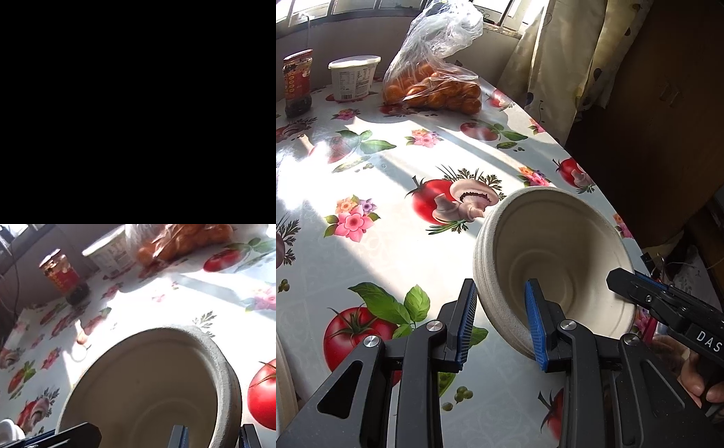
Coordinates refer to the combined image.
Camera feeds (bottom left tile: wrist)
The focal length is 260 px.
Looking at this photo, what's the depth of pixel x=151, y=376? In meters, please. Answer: About 0.189 meters.
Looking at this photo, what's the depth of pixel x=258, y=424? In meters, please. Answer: About 0.159 meters.
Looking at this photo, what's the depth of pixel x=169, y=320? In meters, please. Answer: About 0.325 meters.
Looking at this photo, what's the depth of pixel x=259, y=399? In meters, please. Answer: About 0.173 meters.
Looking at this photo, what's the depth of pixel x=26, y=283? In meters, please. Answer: About 0.865 meters.
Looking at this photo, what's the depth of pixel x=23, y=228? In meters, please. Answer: About 0.802 meters.
